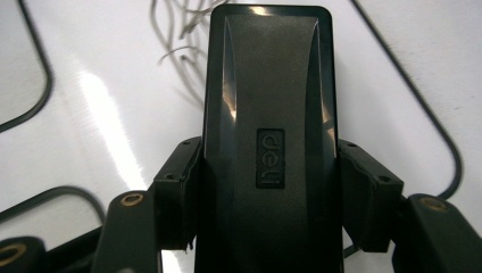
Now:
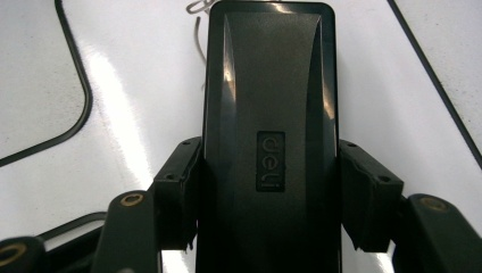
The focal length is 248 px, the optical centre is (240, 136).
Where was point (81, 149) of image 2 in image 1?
[42, 128]
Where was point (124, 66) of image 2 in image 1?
[83, 49]
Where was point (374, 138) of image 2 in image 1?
hidden
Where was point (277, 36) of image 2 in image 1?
moved
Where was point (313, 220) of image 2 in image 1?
moved
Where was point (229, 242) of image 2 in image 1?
moved
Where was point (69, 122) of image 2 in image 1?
[30, 103]
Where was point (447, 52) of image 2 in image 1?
[390, 18]
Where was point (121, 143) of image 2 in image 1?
[81, 120]
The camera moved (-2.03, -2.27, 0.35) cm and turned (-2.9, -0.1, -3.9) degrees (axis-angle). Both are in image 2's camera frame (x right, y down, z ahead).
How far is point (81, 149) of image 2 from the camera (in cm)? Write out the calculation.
Match in image 1: (42, 128)
Lens distortion: small
Without the rotation = (42, 128) rotated by (2.9, 0.1, 3.9) degrees = (43, 102)
Parallax in y = 102 − 149 = -47 px
Pixels from centre = 102 − 136 = -34 px
Depth = (focal length × move down − pixels from centre × move ahead) ÷ parallax = (248 × (-2.27) − (-34) × 0.35) ÷ (-47) = (-562.96 − (-11.9)) ÷ (-47) = -551.06 ÷ (-47) = 11.7 cm
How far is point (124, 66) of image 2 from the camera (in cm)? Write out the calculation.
Match in image 1: (83, 49)
Lens distortion: small
Without the rotation = (83, 49) rotated by (2.9, 0.1, 3.9) degrees = (87, 24)
Parallax in y = 24 − 66 = -42 px
Pixels from centre = 24 − 136 = -112 px
Depth = (focal length × move down − pixels from centre × move ahead) ÷ parallax = (248 × (-2.27) − (-112) × 0.35) ÷ (-42) = (-562.96 − (-39.2)) ÷ (-42) = -523.76 ÷ (-42) = 12.5 cm
